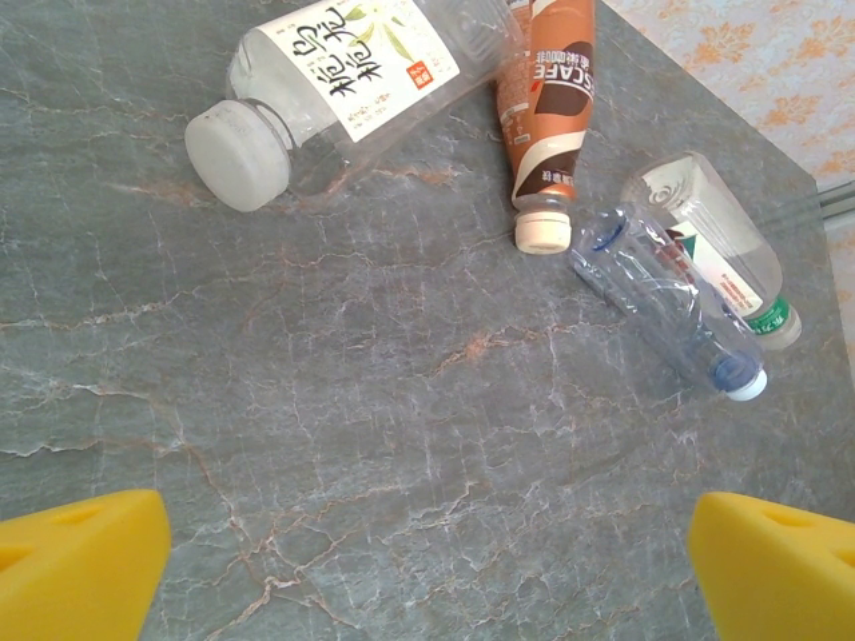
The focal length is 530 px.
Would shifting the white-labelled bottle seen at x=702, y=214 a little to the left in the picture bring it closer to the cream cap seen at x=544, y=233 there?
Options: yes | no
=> yes
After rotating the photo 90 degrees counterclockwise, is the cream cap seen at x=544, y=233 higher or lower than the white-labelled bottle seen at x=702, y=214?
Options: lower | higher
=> lower
